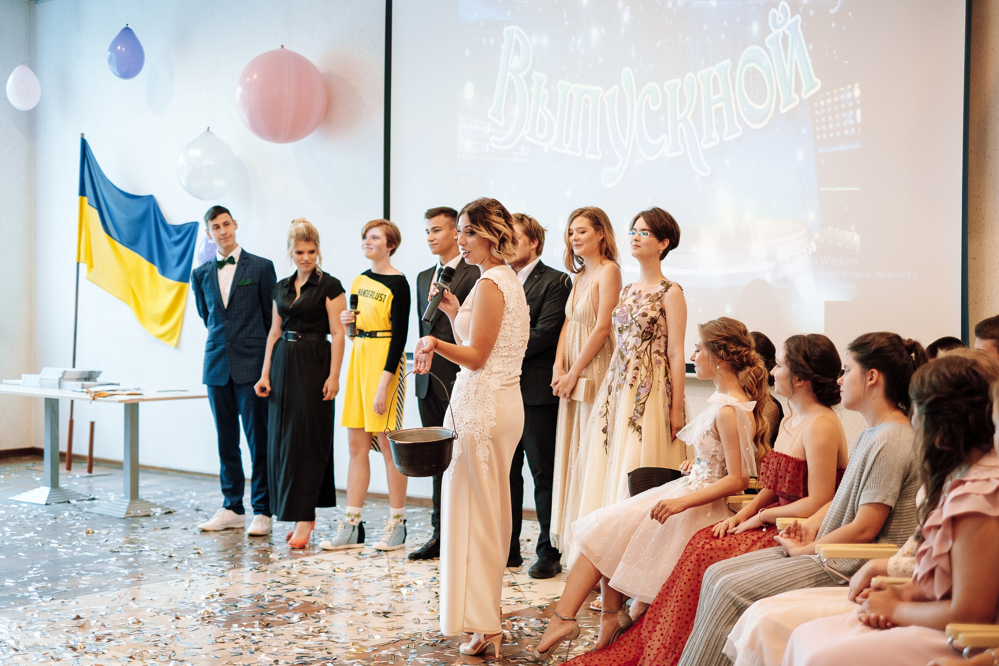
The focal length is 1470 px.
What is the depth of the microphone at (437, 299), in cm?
565.0
